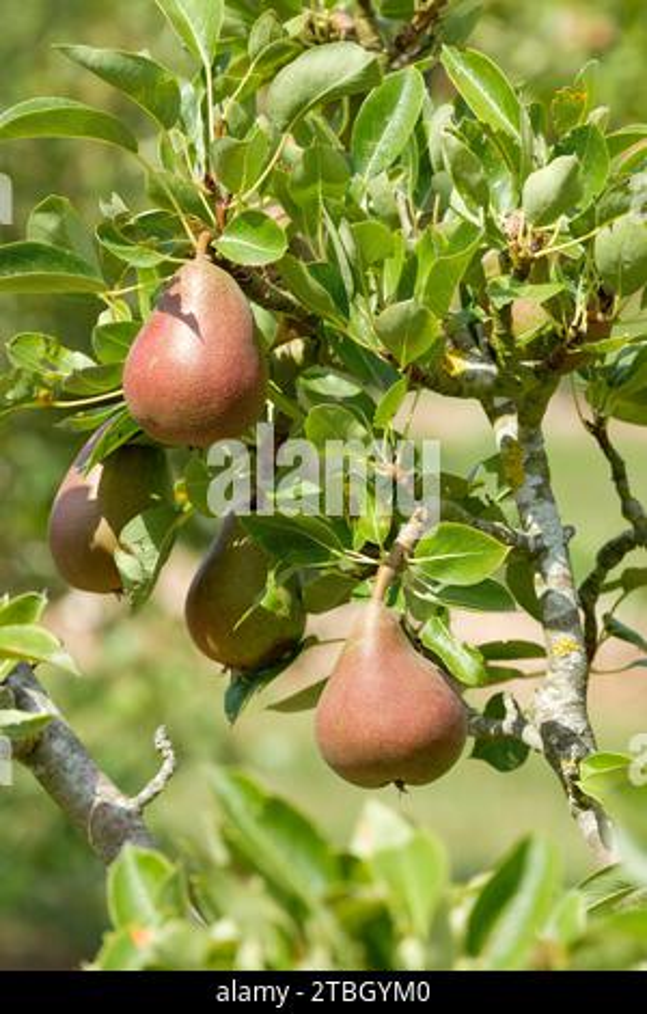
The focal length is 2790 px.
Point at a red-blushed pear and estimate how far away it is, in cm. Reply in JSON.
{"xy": [197, 361], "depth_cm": 121.1}
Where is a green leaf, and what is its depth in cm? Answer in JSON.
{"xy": [274, 840], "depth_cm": 94.9}
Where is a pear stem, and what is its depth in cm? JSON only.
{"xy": [400, 551], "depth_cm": 124.4}
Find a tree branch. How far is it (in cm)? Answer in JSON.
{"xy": [555, 613], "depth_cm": 130.0}
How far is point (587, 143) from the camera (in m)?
1.283
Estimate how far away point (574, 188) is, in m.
1.247
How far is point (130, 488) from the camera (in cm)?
134.7
